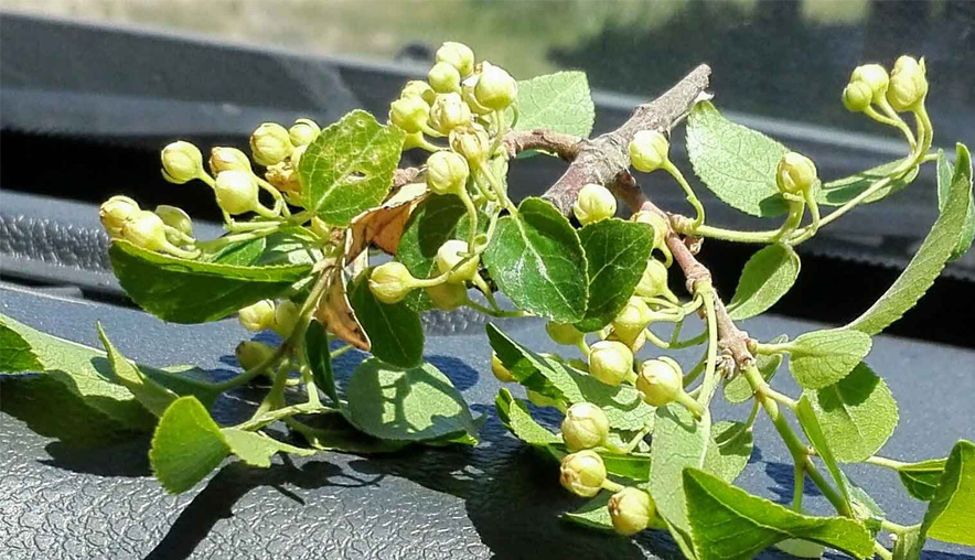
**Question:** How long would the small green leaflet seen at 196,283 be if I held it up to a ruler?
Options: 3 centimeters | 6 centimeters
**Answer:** 3 centimeters

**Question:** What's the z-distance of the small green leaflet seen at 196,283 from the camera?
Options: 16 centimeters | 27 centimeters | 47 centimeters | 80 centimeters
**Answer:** 27 centimeters

